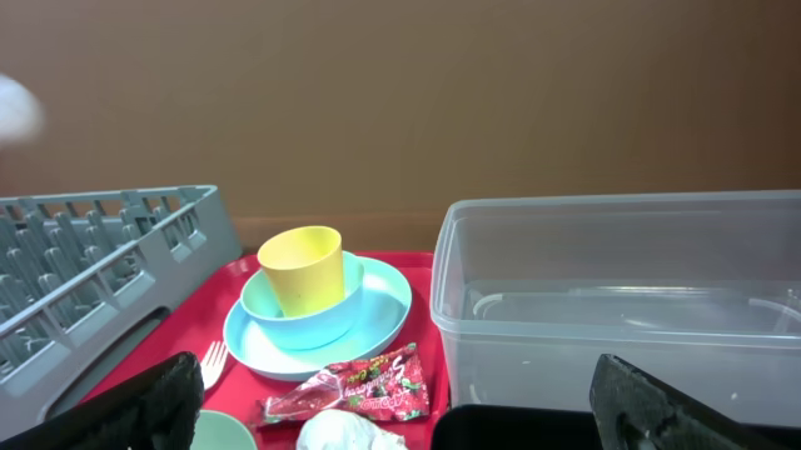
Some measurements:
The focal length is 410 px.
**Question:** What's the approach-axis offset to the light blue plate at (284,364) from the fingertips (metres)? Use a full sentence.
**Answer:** The approach depth from the fingertips to the light blue plate at (284,364) is about 0.194 meters.

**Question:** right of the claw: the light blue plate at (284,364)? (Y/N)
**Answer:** N

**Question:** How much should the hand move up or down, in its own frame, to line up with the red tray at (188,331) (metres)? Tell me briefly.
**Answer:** The gripper should go 0.204 meters down.

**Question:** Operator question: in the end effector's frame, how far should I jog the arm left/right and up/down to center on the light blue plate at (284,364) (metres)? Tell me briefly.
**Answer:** Move 0.098 meters left and 0.183 meters down.

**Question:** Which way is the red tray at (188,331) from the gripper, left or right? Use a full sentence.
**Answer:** Horizontally, the red tray is offset from the gripper to the left.

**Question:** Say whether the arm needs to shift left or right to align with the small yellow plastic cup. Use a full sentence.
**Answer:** In the photo, the small yellow plastic cup is found to the left of the gripper.

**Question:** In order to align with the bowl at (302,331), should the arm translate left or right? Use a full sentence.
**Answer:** To grasp the bowl at (302,331), the jaws have to slide left.

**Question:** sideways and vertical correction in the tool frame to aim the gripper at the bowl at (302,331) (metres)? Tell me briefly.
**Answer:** Shift 0.082 meters left and 0.156 meters down.

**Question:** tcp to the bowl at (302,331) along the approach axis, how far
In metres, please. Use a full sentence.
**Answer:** Depth-wise, along the approach, the bowl at (302,331) lies in front of the fingers by 0.204 meters.

